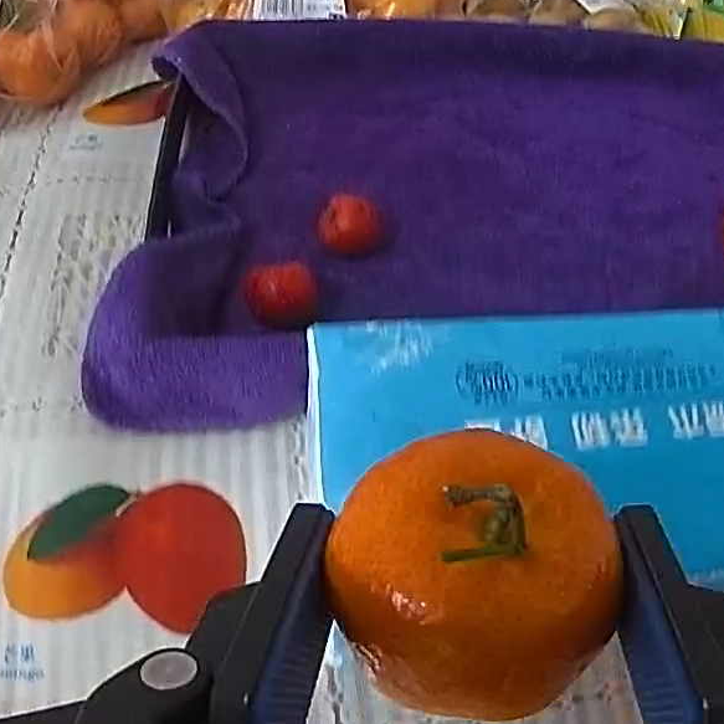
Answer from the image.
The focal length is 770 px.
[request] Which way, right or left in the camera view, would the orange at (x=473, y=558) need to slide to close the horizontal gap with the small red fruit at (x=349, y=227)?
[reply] Left.
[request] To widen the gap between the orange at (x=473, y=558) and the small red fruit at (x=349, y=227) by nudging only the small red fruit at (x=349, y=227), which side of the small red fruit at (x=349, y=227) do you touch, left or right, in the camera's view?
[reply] Right.
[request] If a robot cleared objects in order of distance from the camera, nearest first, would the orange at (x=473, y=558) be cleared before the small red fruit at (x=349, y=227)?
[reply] Yes.
